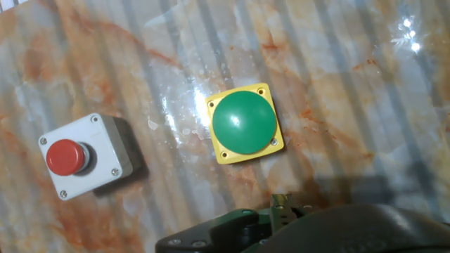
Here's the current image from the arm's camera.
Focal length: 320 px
**What is the depth value of the red cap seen at <66, 157>?**
12 inches.

**Depth reading at the yellow box seen at <232, 157>?**
13 inches.

**0.67 inches wide hole, the red cap seen at <66, 157> pass or not
Write 1 for yes and 0 for no.**
0

